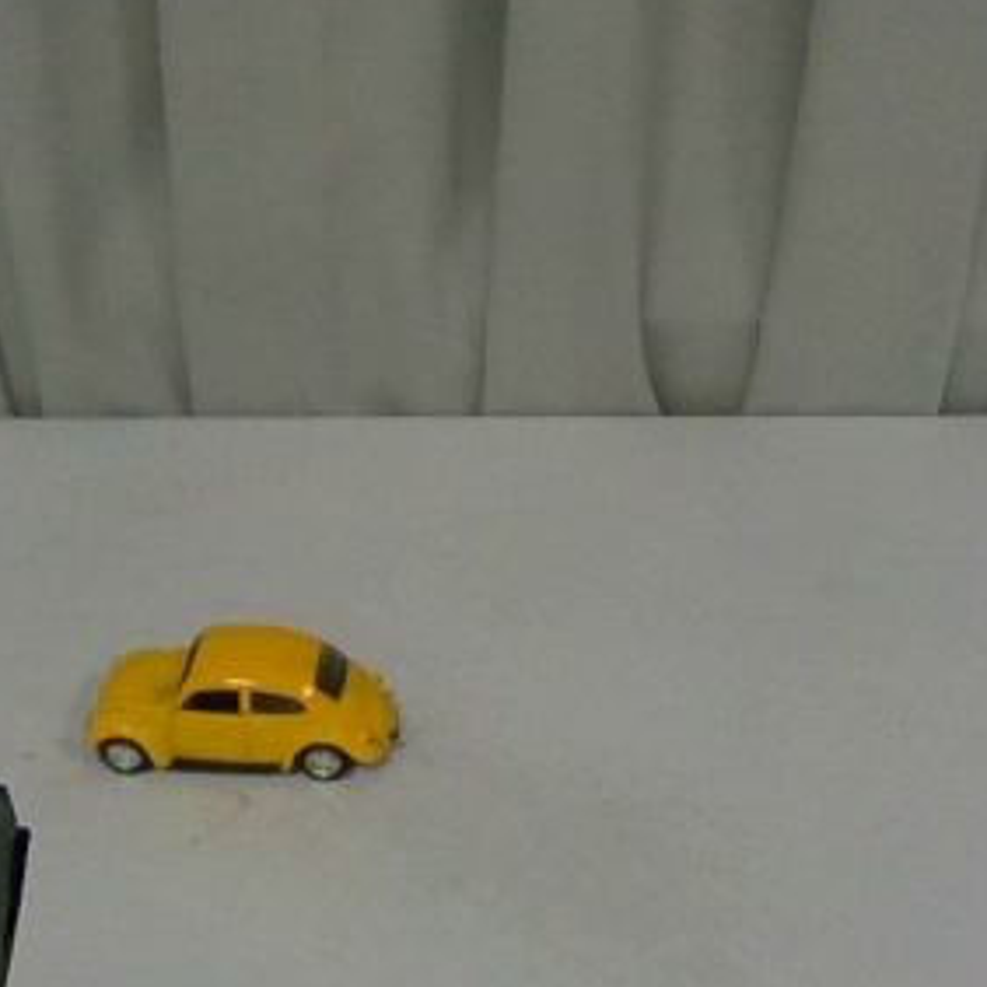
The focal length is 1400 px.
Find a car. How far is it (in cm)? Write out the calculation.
Location: (253, 694)
Endpoints: (100, 695), (394, 705)
Size in pixels = sqrt((394 - 100)^2 + (705 - 695)^2) = 294 px
True size: about 9.6 cm
Distance from the camera = focal length * true size / size in pixels = 1400 * 9.6 / 294 = 45.7 cm
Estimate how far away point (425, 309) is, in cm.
62.2
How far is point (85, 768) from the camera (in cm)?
47.4
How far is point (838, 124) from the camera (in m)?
0.563
